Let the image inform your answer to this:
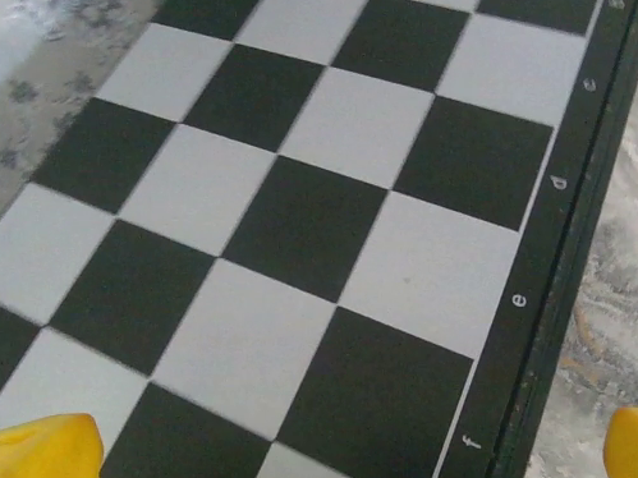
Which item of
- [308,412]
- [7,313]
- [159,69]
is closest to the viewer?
[308,412]

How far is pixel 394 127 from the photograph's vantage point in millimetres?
165

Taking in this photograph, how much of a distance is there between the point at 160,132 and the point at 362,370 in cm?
11.0

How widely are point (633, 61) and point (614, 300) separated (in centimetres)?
8.2

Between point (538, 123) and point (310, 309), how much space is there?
0.094m

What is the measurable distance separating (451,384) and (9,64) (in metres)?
0.225

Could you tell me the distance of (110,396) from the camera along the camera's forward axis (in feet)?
0.462

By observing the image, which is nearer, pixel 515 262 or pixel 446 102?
pixel 515 262

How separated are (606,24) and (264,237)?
5.49 inches

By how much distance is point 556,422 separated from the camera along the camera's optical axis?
15.5 centimetres

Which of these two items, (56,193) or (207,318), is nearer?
(207,318)

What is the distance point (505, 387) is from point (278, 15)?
0.157m

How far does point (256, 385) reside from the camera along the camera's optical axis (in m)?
0.136

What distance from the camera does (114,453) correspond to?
0.134 metres

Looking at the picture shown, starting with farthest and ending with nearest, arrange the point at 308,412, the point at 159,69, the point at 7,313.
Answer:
the point at 159,69 > the point at 7,313 > the point at 308,412

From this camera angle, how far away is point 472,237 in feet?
0.473

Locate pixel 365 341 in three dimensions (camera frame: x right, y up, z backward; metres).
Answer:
(0.013, -0.028, -0.136)

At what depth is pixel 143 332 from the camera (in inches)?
5.81

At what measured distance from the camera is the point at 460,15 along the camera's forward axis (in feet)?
0.596

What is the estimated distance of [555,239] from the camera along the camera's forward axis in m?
0.140

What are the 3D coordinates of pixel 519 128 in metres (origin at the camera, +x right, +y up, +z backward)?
(0.064, 0.035, -0.158)

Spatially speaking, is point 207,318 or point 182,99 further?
point 182,99

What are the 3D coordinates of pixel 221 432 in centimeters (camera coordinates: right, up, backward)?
(-2.6, -5.1, -13.2)
